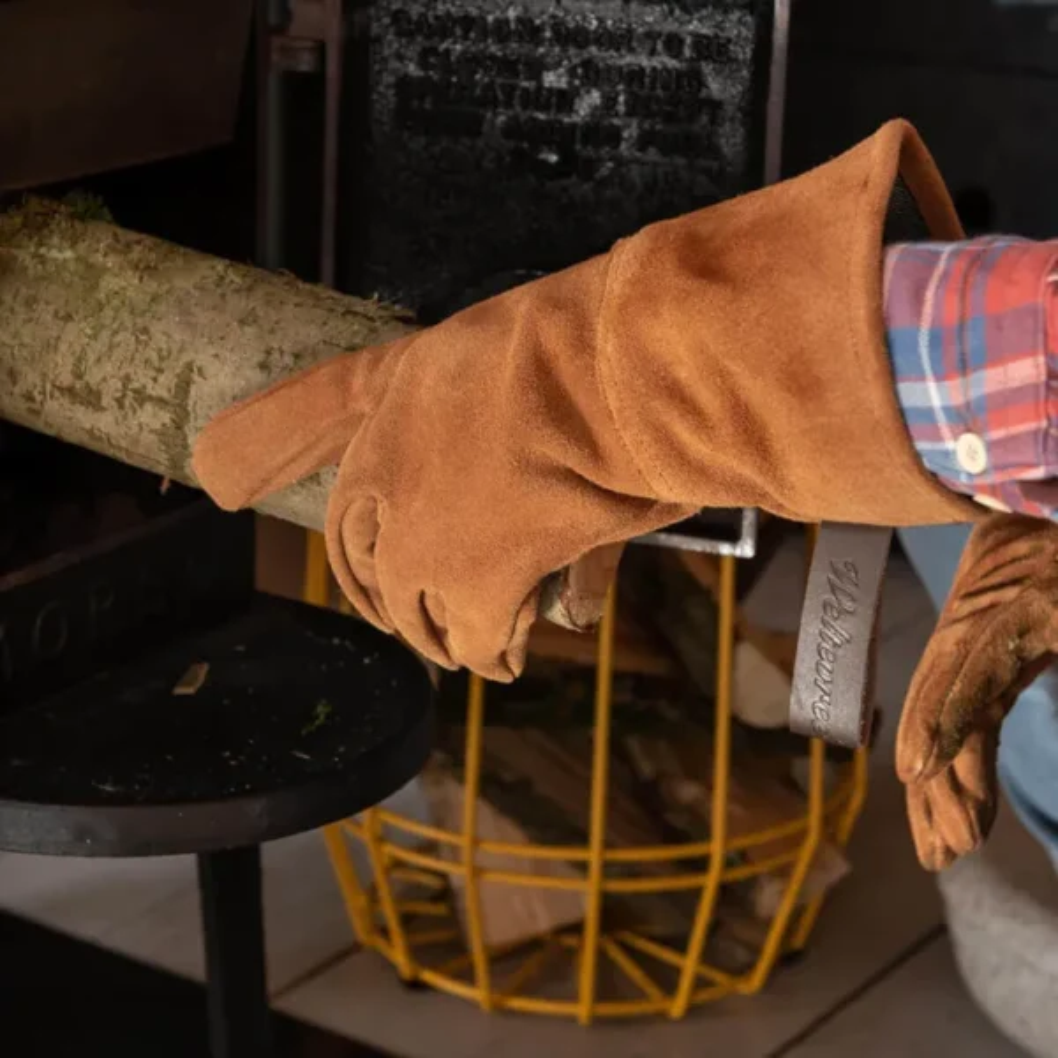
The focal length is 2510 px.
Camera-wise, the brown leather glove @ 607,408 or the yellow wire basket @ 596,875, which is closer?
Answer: The brown leather glove.
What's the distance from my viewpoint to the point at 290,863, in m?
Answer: Around 1.74 metres.
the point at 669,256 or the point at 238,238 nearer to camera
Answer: The point at 669,256.
